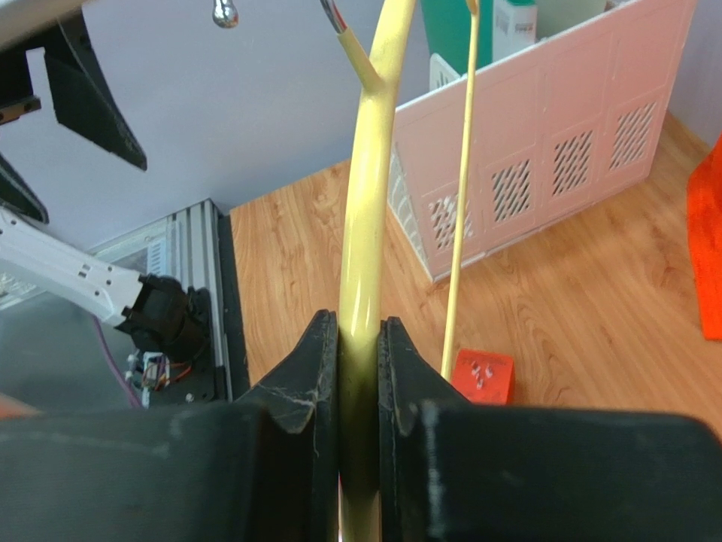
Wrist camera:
Does the spot at pixel x=233, y=292 lie beyond 50 cm of the camera? Answer yes or no. -> yes
How much distance separates the camera from the spot at pixel x=212, y=426? -> 3.4 cm
Which of the spot at pixel x=717, y=183 and the spot at pixel x=248, y=196 is the camera farther from? -> the spot at pixel x=248, y=196
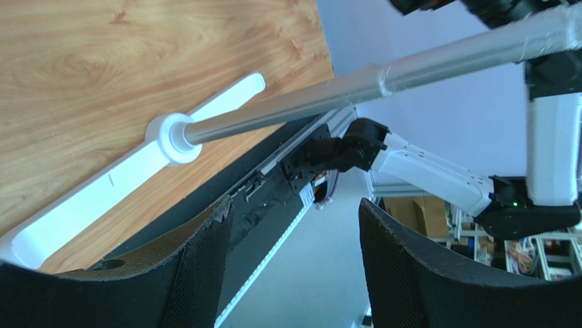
Does the spot at pixel x=37, y=187 lie beyond 40 cm of the camera? Answer yes or no. -> no
How much distance separates the camera from the spot at pixel x=423, y=192? -> 89.4 cm
Which of the spot at pixel x=281, y=319 and the spot at pixel x=92, y=209 is the camera farther from? -> the spot at pixel x=281, y=319
